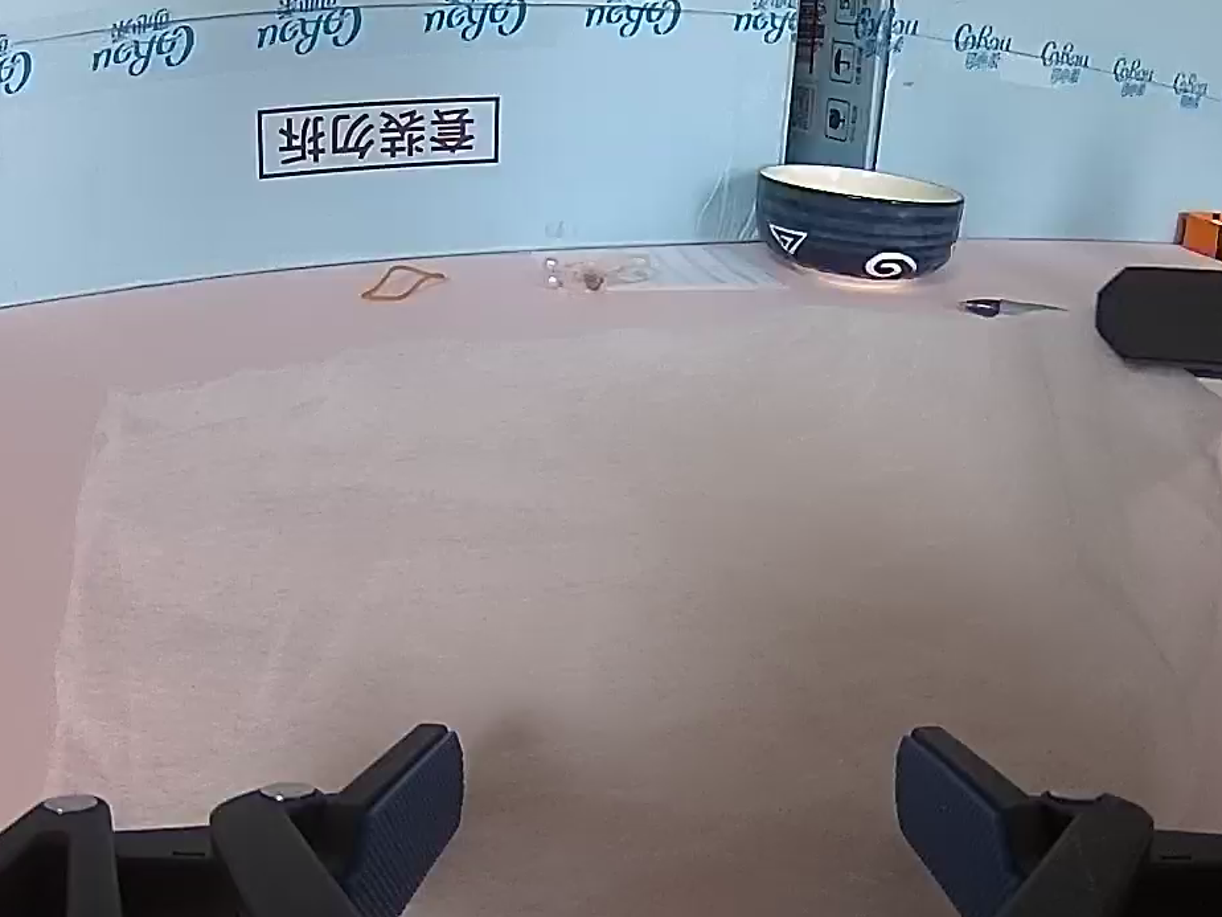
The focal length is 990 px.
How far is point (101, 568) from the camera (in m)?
0.226
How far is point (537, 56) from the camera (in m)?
0.491
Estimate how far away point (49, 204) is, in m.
0.419
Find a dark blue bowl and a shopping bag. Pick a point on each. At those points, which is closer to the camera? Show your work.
Dark blue bowl: at (860, 221), depth ≈ 47.6 cm
Shopping bag: at (646, 549), depth ≈ 25.4 cm
Comparison: 25.4 < 47.6
Closer: shopping bag
